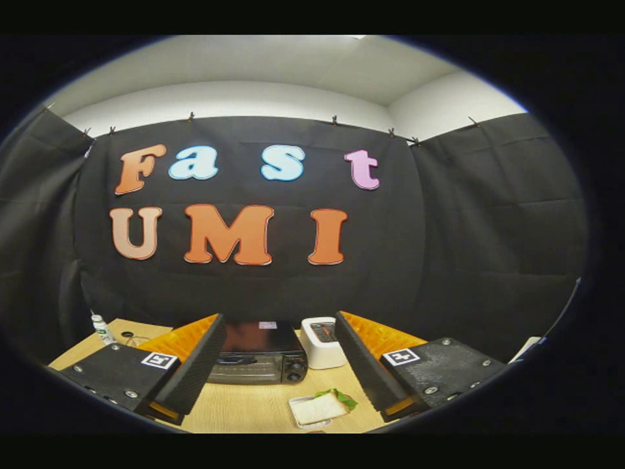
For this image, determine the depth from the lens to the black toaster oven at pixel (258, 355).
Around 39.9 cm.

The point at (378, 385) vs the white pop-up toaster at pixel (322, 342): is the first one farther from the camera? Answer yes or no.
No.

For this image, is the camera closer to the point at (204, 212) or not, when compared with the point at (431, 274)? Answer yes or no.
Yes.

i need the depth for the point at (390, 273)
Around 94.2 cm.

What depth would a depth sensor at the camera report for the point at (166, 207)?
Around 71.4 cm.

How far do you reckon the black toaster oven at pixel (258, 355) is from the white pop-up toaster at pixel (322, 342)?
Around 20.6 cm.

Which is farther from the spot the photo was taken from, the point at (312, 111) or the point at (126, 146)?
The point at (312, 111).

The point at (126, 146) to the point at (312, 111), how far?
Around 148.8 cm.

